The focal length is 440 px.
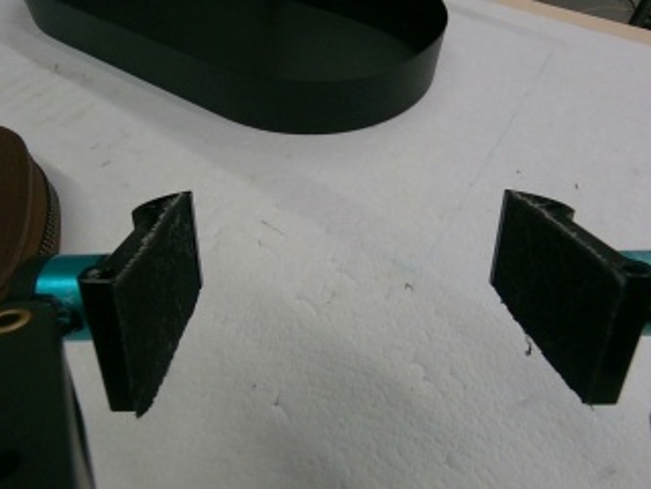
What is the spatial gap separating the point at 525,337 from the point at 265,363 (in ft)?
0.284

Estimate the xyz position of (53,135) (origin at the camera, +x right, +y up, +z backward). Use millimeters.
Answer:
(-135, 54, -213)

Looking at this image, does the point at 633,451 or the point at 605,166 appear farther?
the point at 605,166

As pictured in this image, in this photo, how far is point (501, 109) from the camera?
23.7cm

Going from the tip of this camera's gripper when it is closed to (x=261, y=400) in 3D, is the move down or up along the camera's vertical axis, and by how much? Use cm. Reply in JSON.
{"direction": "down", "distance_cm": 3.9}

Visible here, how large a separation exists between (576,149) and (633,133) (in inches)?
1.40

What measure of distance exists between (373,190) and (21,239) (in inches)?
5.23

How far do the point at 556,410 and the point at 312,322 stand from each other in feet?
0.260

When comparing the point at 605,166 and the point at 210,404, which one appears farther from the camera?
the point at 605,166

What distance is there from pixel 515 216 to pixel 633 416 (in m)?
0.080

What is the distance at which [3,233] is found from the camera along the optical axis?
13.8 cm

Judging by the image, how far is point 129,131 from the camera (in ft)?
0.709

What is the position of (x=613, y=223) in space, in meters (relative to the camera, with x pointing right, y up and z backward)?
(0.118, 0.009, -0.184)

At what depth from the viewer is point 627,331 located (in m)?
0.076

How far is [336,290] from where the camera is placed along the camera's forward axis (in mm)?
160

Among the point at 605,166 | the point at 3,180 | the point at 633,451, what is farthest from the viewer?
the point at 605,166

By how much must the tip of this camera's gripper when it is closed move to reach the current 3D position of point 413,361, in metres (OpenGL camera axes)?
(0.023, -0.029, -0.030)

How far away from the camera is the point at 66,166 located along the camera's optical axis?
0.199 m

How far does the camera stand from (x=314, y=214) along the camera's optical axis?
7.21 inches

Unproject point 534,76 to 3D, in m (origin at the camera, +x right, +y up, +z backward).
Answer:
(0.121, 0.098, -0.260)

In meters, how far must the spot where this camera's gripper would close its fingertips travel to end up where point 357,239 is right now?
0.064

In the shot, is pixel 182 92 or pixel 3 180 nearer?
pixel 3 180

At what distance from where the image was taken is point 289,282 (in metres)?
0.161

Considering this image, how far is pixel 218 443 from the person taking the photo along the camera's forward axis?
12.6cm

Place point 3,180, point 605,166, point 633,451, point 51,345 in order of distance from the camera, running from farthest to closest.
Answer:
1. point 605,166
2. point 3,180
3. point 633,451
4. point 51,345

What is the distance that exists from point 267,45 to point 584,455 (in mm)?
259

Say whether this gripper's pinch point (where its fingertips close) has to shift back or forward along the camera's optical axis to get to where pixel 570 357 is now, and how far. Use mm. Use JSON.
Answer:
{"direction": "back", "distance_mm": 27}
